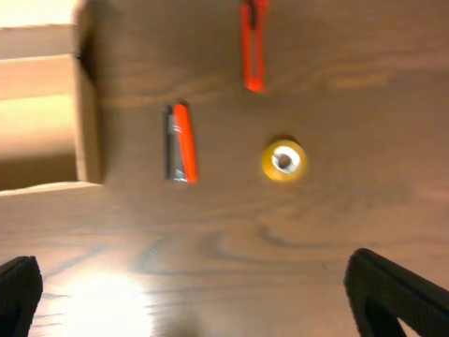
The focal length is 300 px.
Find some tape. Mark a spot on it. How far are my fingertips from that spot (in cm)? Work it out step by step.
Where the fingertips would meet: at (183, 278), depth ≈ 9.5 cm
Tape: at (283, 157), depth ≈ 42.3 cm
Forward = object depth − fingertip depth = 42.3 − 9.5 = 32.8 cm
Right of the fingertips ≈ 13.9 cm
Down from the fingertips ≈ -4.8 cm
Distance = √(forward² + right² + down²) = √(32.8² + 13.9² + (-4.8)²) = 35.9 cm
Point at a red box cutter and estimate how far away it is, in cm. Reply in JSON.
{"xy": [253, 24], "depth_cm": 43.7}
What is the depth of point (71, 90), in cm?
40.5
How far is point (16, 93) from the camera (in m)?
0.391
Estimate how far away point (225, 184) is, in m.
0.418
